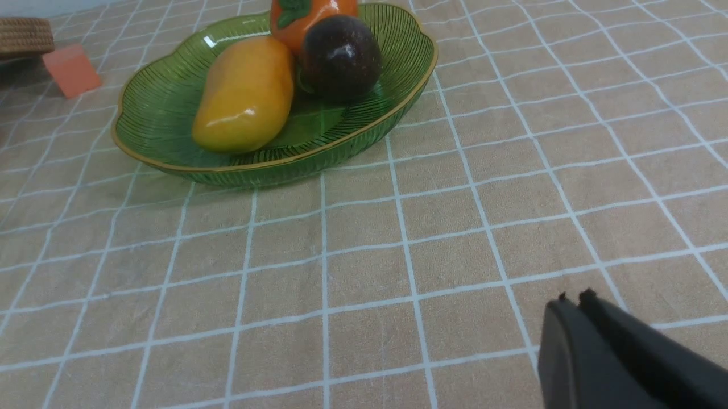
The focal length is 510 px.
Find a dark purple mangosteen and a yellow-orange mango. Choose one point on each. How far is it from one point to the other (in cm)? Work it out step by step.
Dark purple mangosteen: at (340, 57), depth ≈ 37.7 cm
Yellow-orange mango: at (244, 94), depth ≈ 36.0 cm
Gap in the image plane ≈ 7.3 cm
Depth gap = 37.7 - 36.0 = 1.7 cm
Straight-line distance = sqrt(gap in the image plane^2 + depth gap^2) = sqrt(7.3^2 + 1.7^2) = 7.5 cm
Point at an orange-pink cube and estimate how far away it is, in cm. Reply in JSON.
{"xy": [71, 70], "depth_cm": 50.4}
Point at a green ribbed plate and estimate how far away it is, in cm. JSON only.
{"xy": [165, 102], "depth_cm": 44.3}
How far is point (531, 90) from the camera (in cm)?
39.2
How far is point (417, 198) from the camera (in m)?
0.33
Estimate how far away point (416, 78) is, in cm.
40.4
